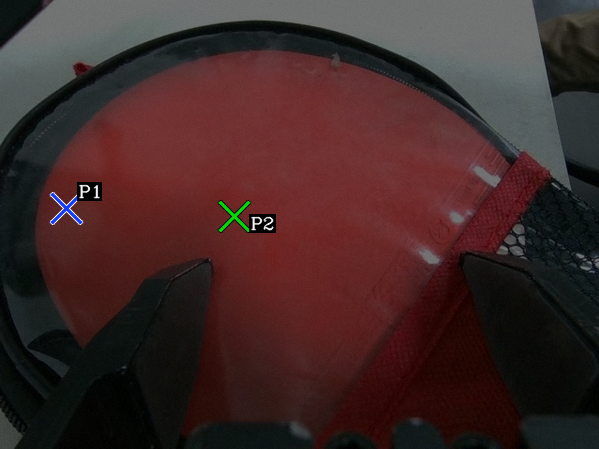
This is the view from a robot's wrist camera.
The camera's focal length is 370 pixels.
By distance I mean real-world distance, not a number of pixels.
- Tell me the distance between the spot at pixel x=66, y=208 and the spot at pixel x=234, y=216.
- About 0.054 metres.
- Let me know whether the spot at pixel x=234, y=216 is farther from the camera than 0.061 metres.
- Yes.
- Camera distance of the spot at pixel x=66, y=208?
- About 0.117 metres.
